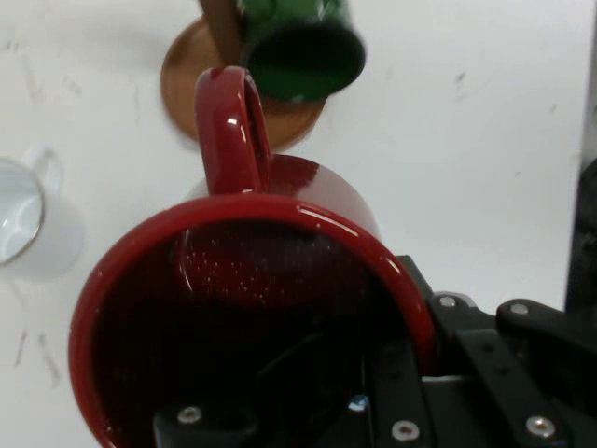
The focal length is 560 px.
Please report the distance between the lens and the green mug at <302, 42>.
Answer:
approximately 38.4 cm
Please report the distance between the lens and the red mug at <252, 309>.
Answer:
approximately 20.3 cm
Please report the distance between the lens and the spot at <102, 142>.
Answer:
approximately 49.1 cm
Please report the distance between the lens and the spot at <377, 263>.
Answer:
approximately 13.5 cm
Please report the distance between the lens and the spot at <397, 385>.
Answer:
approximately 11.2 cm
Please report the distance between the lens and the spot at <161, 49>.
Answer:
approximately 50.8 cm
